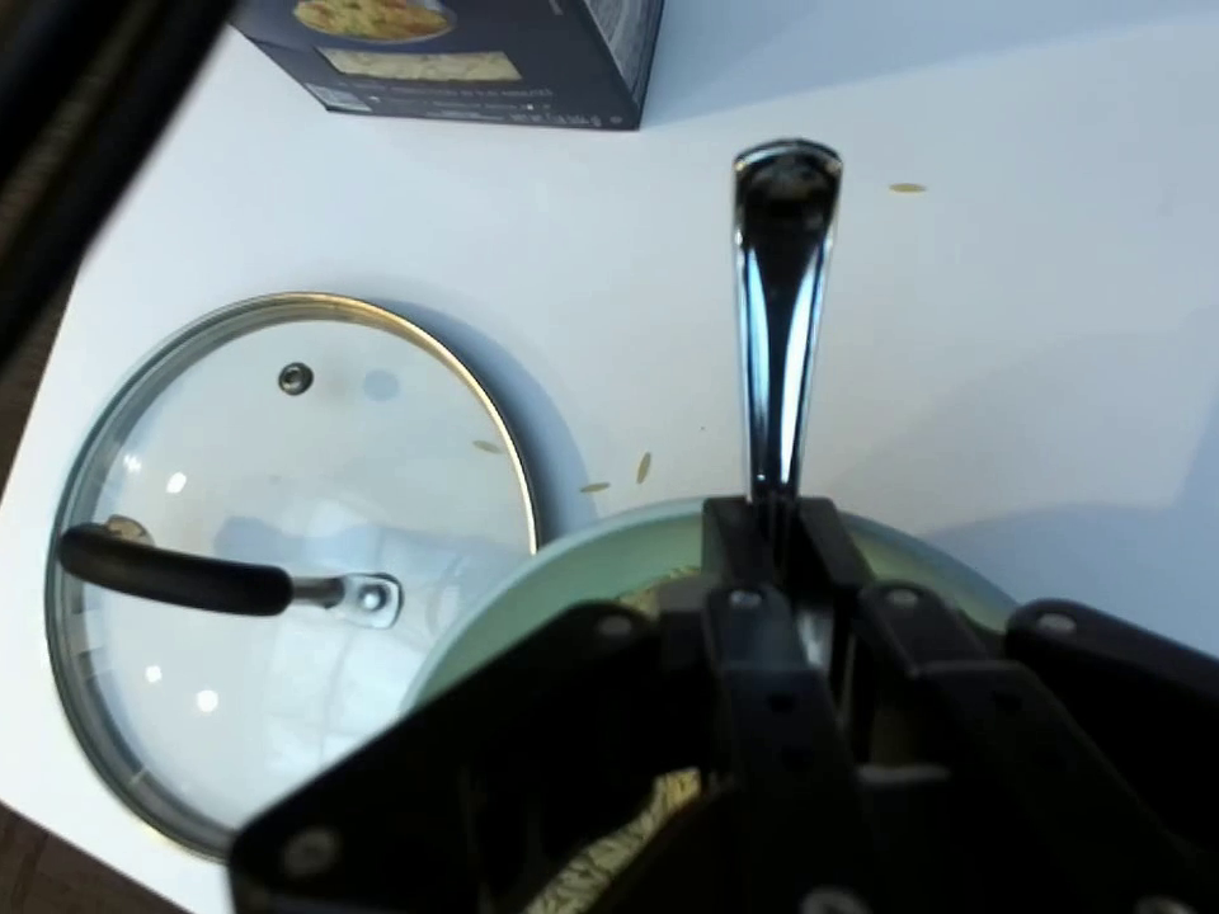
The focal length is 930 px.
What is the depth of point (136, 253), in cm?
31.9
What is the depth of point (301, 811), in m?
0.09
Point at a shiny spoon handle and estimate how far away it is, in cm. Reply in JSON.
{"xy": [787, 297], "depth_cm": 15.5}
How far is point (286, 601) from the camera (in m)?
0.23
